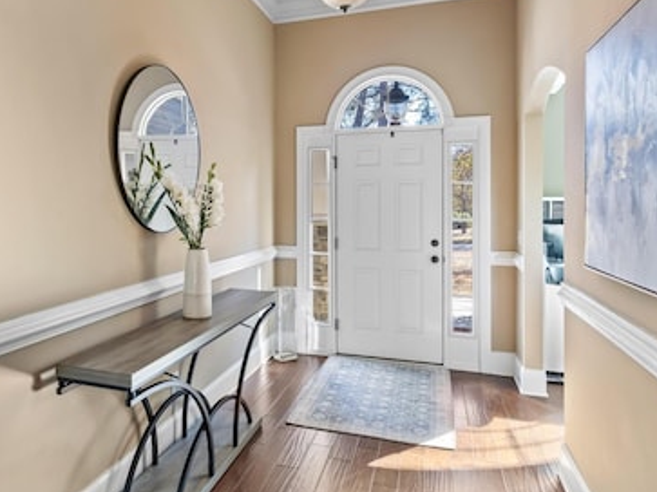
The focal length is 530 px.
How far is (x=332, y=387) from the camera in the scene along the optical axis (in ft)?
13.1

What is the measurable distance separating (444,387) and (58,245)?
10.0ft

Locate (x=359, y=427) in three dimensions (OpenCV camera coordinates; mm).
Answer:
(152, 1068, 3368)

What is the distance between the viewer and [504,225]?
4456 millimetres

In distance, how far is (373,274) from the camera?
469cm

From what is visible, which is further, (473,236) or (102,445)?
(473,236)

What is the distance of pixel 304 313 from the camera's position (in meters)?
4.81

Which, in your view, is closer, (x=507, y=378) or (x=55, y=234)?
(x=55, y=234)

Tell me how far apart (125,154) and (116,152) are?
0.06 meters

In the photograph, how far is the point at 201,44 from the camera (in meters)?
3.16

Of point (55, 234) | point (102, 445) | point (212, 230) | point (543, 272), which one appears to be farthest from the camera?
point (543, 272)

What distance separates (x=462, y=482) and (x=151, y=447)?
152 cm

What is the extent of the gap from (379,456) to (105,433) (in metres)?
1.47

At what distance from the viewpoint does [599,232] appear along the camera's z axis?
2.20m

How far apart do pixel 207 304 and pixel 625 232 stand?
173 centimetres

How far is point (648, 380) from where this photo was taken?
190cm

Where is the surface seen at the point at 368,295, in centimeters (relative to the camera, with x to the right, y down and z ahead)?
(30, 41, 472)

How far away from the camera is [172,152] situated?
272 centimetres

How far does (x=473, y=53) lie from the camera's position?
4.34 m

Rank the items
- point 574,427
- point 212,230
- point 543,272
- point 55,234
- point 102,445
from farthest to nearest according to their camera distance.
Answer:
point 543,272, point 212,230, point 574,427, point 102,445, point 55,234

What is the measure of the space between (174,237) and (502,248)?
2.73m

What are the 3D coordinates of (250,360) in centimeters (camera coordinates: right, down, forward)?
(-63, 88, 421)
